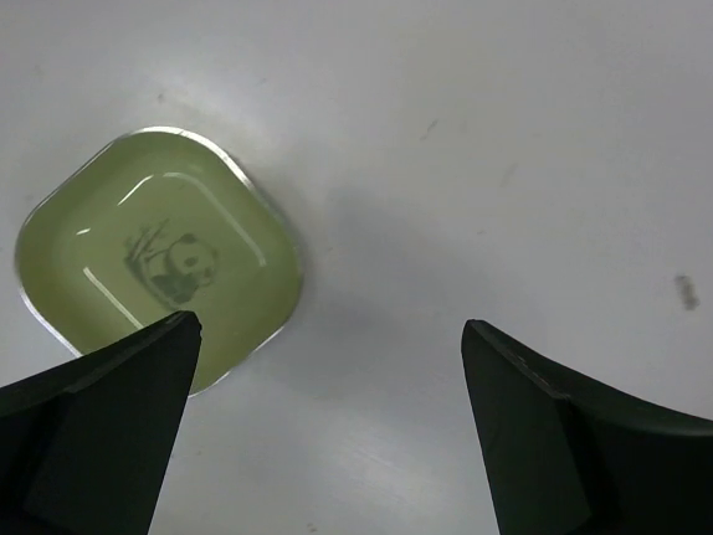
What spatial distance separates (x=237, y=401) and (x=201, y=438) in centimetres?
3.7

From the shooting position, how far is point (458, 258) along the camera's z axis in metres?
0.342

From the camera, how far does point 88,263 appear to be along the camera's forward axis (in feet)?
0.993

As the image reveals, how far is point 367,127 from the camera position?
318mm

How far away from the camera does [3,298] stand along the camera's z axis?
11.87 inches

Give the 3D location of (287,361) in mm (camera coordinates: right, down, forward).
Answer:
(-48, 65, 336)

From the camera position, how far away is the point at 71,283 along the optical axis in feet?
0.978

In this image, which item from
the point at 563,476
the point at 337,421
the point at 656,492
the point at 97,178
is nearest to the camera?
the point at 656,492

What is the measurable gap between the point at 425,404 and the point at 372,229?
135 millimetres

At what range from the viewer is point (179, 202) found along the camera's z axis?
305mm

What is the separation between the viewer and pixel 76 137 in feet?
0.960

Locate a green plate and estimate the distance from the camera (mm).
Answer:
(155,261), 310 mm

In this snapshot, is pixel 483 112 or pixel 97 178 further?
pixel 483 112

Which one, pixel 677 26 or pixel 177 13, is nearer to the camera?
pixel 177 13

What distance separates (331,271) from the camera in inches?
13.00

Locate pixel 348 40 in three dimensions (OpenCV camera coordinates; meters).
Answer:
(-0.005, -0.143, 0.307)

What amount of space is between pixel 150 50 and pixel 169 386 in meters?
0.243

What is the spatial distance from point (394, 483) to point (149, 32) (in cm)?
34.8
